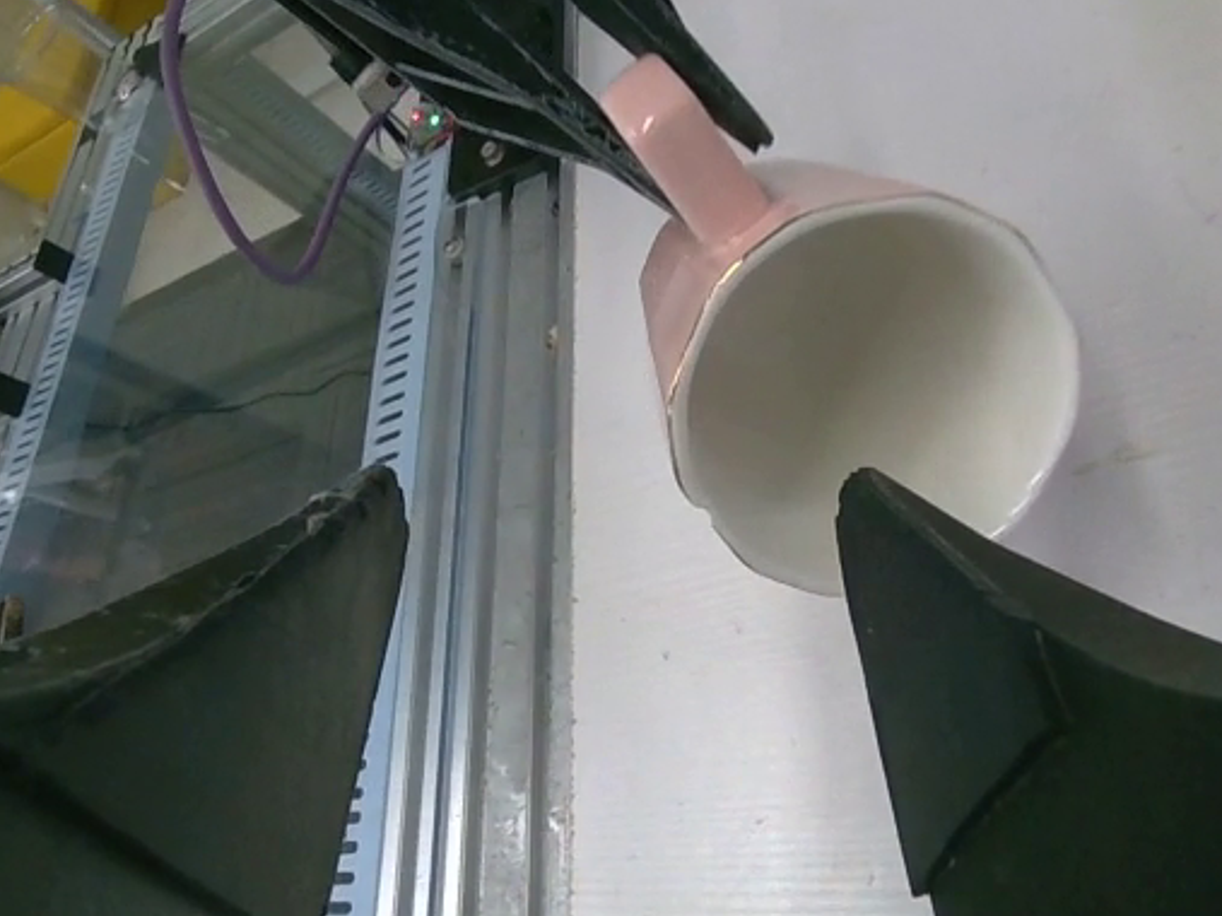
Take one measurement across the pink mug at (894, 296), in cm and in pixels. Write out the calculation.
Real span ≈ 7.7 cm
Edge pixels: (652, 343), (1042, 268)
Span in the image = sqrt((1042 - 652)^2 + (343 - 268)^2) = 397 px
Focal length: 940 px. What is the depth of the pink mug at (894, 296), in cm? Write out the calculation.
Distance from the camera = focal length * real span / span in the image = 940 * 7.7 / 397 = 18.2 cm
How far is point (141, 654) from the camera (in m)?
0.08
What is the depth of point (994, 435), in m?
0.19
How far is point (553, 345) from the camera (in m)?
0.43
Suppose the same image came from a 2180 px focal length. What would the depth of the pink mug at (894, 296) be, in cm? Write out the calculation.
Distance from the camera = focal length * real span / span in the image = 2180 * 7.7 / 397 = 42.3 cm
